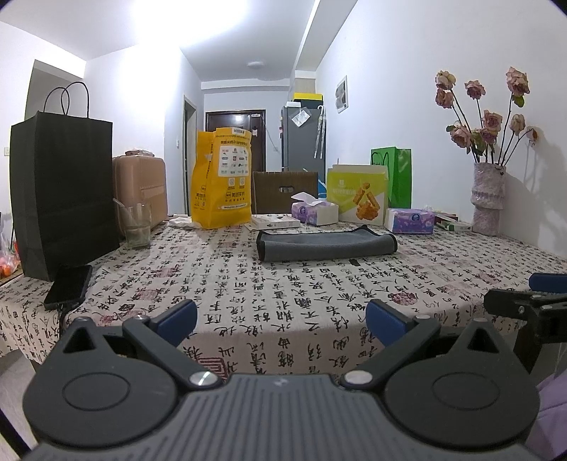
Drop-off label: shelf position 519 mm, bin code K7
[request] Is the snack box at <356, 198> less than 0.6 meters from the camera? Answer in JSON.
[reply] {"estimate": false}
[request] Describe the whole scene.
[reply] A table with a patterned cloth stands in a white-walled room, holding various bags, boxes and a vase of dried-looking flowers. A dark door is visible in the background, and the black gripper is in the foreground.
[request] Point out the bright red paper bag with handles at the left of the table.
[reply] That bag is black, not red.
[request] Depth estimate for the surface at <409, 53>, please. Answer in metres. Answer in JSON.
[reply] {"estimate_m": 1.11}
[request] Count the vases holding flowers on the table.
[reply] There is one vase holding flowers.
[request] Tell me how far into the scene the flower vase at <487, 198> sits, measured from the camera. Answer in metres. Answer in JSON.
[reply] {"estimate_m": 0.65}
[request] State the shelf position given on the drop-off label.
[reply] The shelf position is 519 mm.
